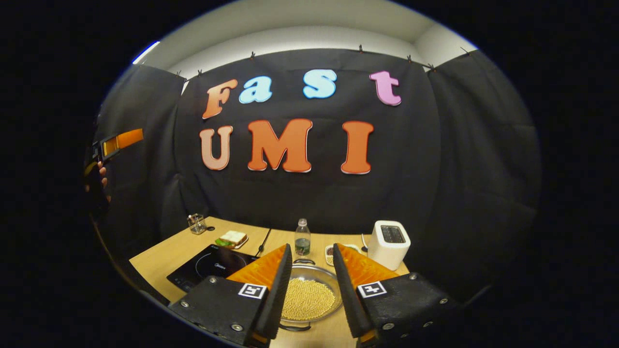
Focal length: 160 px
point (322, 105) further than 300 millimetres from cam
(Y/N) Y.
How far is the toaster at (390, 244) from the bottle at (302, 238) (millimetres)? About 302 millimetres.
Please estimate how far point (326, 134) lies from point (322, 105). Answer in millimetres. About 164 millimetres.
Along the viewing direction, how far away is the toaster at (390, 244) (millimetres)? About 410 millimetres.
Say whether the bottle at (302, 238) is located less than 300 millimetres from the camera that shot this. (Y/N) N.
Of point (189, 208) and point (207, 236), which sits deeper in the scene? Point (189, 208).
